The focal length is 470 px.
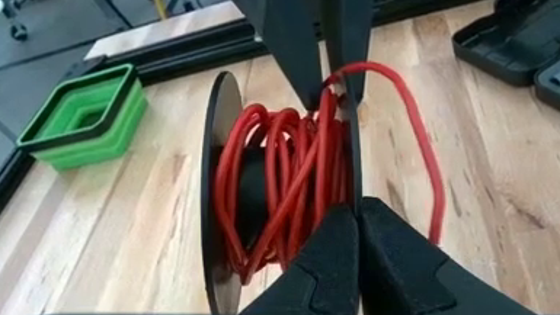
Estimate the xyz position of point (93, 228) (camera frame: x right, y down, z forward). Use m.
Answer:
(-0.174, 0.067, 0.459)

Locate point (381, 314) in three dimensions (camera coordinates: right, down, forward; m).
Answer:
(0.017, 0.026, 0.077)

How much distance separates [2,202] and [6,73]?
2863 millimetres

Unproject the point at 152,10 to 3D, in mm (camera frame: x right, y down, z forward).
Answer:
(-727, -842, 2725)

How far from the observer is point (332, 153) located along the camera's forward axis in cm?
11.8

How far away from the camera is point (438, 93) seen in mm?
412

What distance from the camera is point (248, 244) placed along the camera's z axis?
0.397ft

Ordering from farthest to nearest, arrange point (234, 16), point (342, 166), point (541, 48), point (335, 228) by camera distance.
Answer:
point (234, 16) > point (541, 48) > point (342, 166) > point (335, 228)

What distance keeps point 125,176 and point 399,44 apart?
318 mm

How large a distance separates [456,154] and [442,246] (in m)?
0.084

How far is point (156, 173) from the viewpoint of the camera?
19.09 inches

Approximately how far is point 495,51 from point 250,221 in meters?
0.374

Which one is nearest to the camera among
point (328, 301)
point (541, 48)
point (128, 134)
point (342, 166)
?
point (328, 301)

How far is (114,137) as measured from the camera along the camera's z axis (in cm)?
51.2

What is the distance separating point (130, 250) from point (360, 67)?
341mm

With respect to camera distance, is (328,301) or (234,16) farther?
(234,16)

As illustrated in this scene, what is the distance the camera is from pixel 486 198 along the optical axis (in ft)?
1.046

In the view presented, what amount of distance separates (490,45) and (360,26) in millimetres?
335

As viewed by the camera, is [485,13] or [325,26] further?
[485,13]

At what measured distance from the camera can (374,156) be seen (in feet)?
1.277

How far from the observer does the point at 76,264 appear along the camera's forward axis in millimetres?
433

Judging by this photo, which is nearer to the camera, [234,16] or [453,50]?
[453,50]

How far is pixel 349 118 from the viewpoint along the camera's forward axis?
11.5 centimetres
